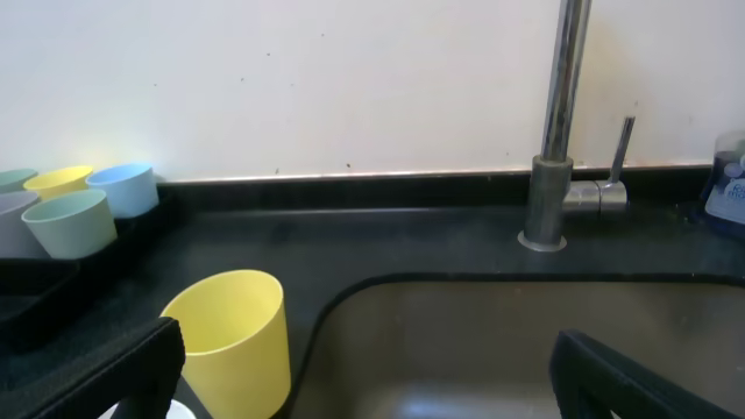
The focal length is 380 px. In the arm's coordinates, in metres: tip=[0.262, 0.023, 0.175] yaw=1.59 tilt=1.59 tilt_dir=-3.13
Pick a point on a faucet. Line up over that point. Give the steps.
Faucet: pixel (559, 128)
Where the gripper would land: below the image
Offset right in the image ≈ 0.165 m
Offset up in the image ≈ 0.272 m
Image right, in the arm's axes = (cos(yaw), sin(yaw)) = (cos(1.59), sin(1.59)) = (-0.019, 1.000)
Image up, in the arm's axes = (-sin(yaw), cos(yaw)) = (-1.000, -0.019)
Move = offset right × image right + offset up × image up = 0.165 × (-0.019, 1.000) + 0.272 × (-1.000, -0.019) = (-0.275, 0.160) m
Goal = tip + move = (0.262, 0.023) + (-0.275, 0.160) = (-0.013, 0.183) m
Distance to move = √((-0.275)² + 0.160²) = 0.318 m
Lined up to begin with (within 0.02 m)? 0.318 ≥ 0.02, so no
